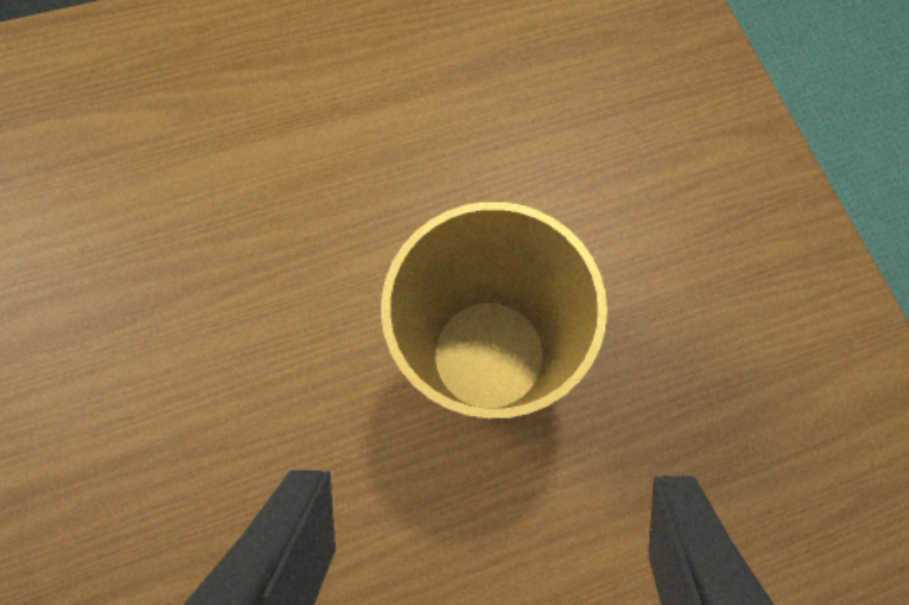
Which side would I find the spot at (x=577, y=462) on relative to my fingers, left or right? right
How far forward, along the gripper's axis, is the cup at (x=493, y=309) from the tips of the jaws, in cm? roughly 14.9 centimeters
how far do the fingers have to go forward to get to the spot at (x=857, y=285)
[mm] roughly 172 millimeters
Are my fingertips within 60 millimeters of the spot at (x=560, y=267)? no
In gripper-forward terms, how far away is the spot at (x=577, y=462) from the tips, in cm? roughly 11.6 centimeters
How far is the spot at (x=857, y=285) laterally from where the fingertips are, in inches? 6.6 inches to the right
